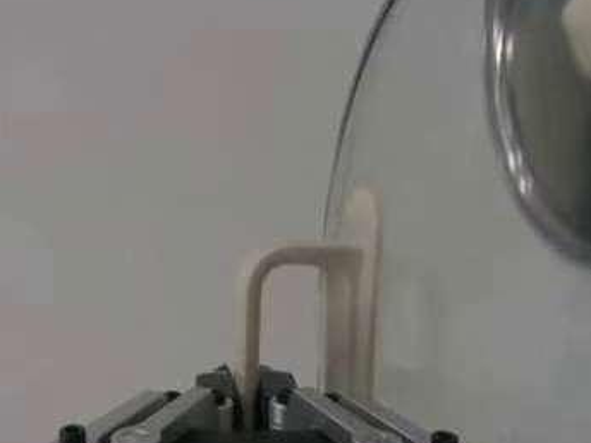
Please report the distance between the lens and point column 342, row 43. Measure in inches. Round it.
22 in
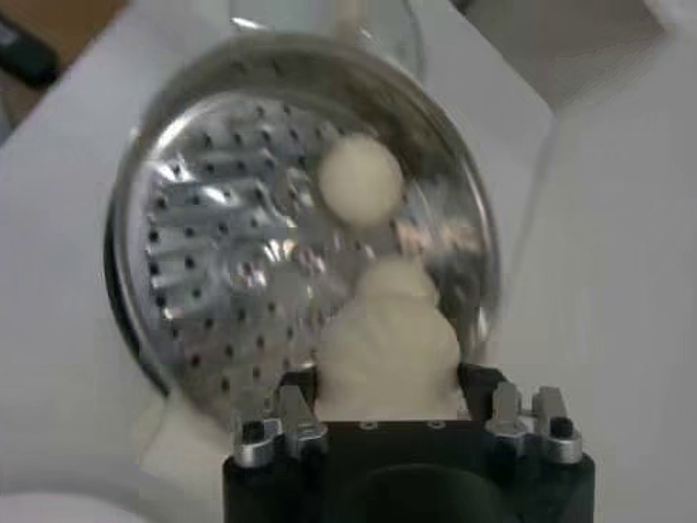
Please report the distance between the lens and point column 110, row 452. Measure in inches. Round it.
17 in
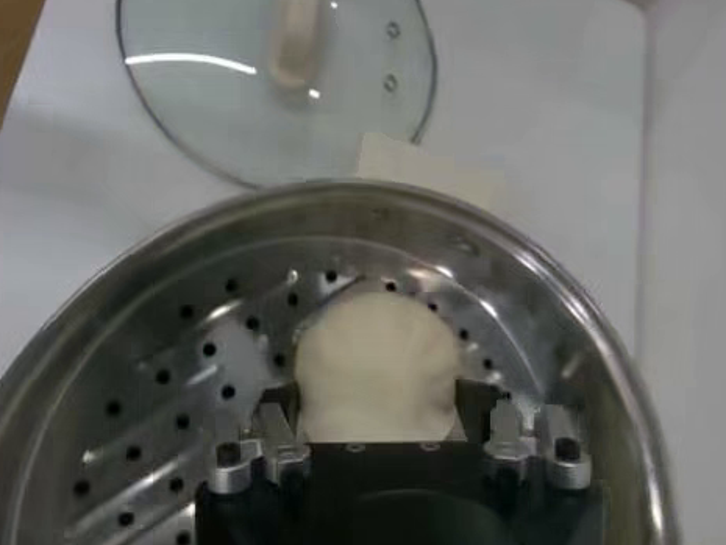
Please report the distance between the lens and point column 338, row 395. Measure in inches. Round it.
9 in
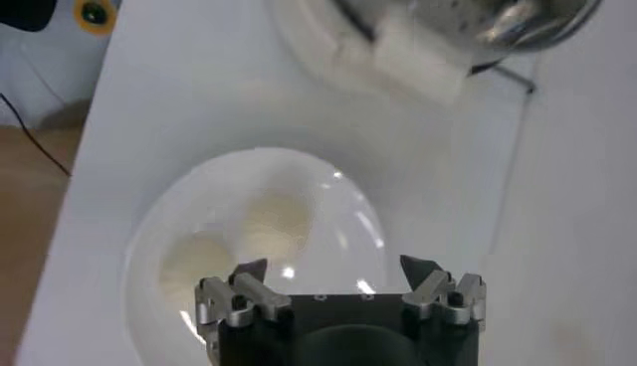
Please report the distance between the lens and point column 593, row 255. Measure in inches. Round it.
16 in
